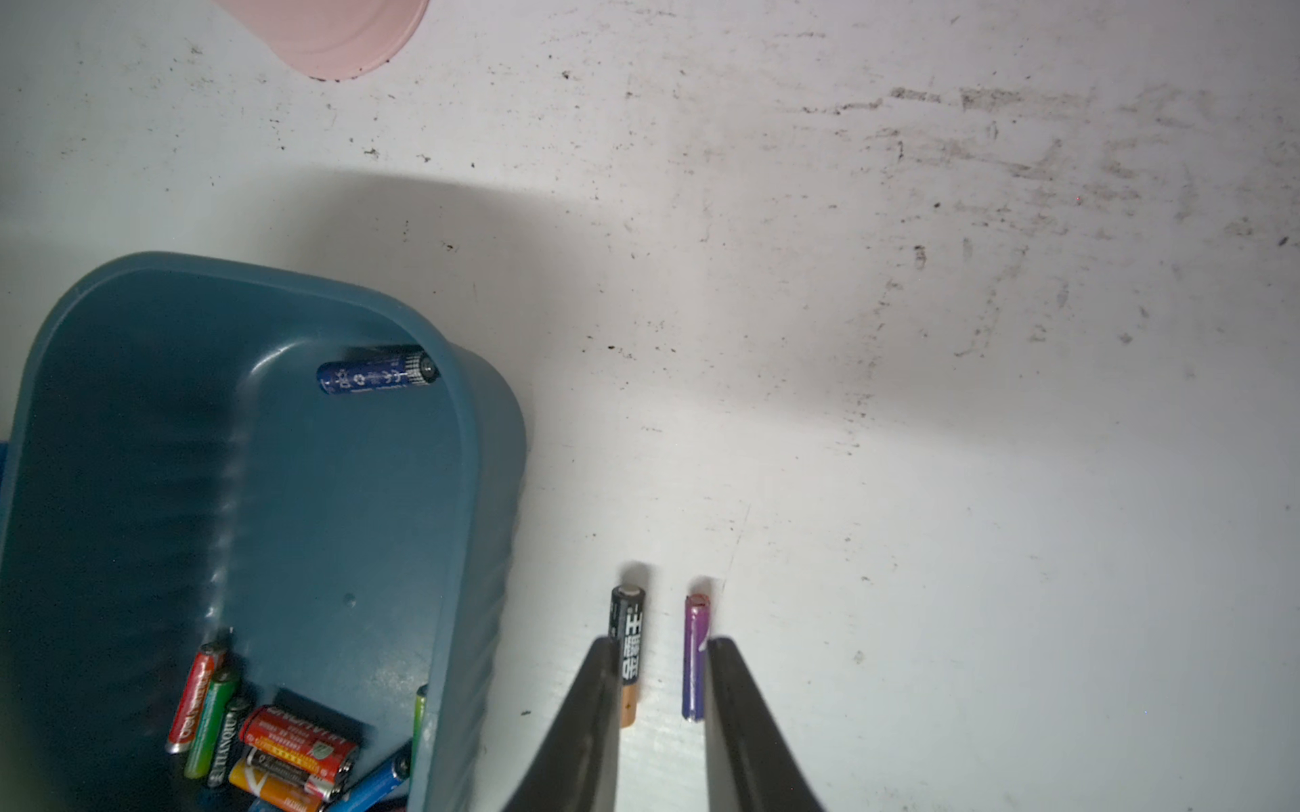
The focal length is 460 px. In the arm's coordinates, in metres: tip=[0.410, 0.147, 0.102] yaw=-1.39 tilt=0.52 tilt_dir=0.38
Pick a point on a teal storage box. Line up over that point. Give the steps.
Teal storage box: at (317, 506)
Where the gripper would land: (680, 545)
Gap right in the picture ≈ -0.164 m
Gap up in the picture ≈ 0.011 m
Picture right, in the arm's axes = (cos(yaw), sin(yaw)) = (cos(-1.39), sin(-1.39)) = (0.180, -0.984)
Picture up, in the arm's axes = (-sin(yaw), cos(yaw)) = (0.984, 0.180)
Move = gap right × picture right + gap up × picture up = -0.164 × (0.180, -0.984) + 0.011 × (0.984, 0.180) = (-0.019, 0.163) m
Target = tip + move = (0.410, 0.147) + (-0.019, 0.163) = (0.391, 0.310) m
Distance to move = √((-0.019)² + 0.163²) = 0.164 m
Lined up before moving (within 0.02 m)? 0.164 ≥ 0.02, so no
